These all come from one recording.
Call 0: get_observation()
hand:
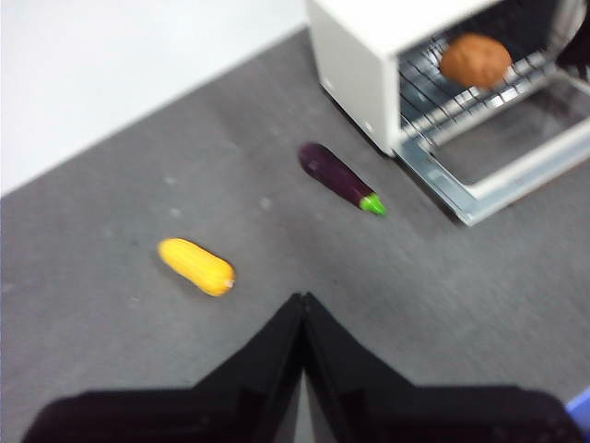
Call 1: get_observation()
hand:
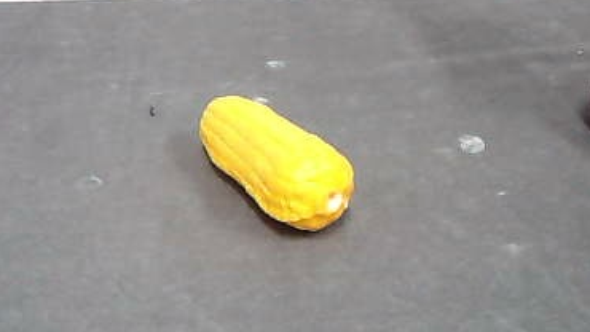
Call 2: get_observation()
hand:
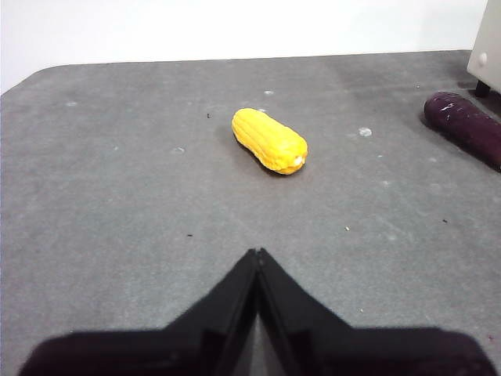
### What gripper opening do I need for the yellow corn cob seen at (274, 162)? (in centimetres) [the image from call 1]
4.6

